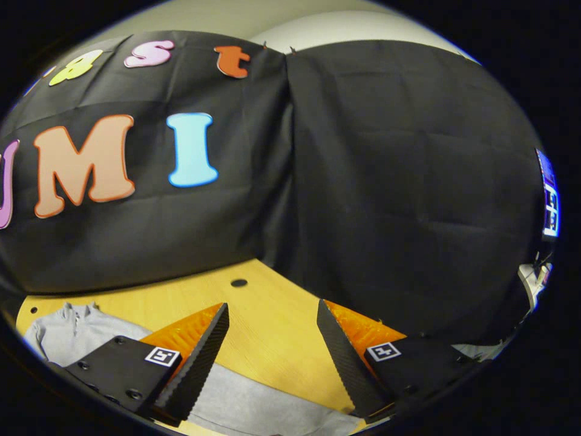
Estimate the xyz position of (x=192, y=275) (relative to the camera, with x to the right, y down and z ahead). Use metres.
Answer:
(-0.365, 0.245, 0.634)

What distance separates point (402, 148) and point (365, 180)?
215 mm

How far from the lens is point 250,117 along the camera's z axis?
29.59 inches

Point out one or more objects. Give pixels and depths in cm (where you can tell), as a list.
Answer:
- grey sleeve (256,409)
- table (269,327): 38.7 cm

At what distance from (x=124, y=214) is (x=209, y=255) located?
36.2 cm

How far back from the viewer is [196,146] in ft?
2.012

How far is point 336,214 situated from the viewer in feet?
2.758

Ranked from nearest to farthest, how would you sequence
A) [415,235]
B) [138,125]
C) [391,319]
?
[138,125]
[415,235]
[391,319]

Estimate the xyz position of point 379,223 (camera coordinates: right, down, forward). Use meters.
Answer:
(0.355, 0.024, 0.720)

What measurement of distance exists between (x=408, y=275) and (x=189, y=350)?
0.815 m

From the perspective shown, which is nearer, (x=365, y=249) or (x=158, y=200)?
(x=158, y=200)

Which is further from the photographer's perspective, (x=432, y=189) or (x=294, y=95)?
(x=294, y=95)

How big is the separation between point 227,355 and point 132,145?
734 millimetres

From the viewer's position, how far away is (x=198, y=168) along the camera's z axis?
2.049 feet

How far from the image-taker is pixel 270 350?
0.309 m

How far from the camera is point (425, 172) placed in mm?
563

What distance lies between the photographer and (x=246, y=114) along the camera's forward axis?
2.426ft

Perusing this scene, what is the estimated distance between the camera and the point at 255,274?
0.660m
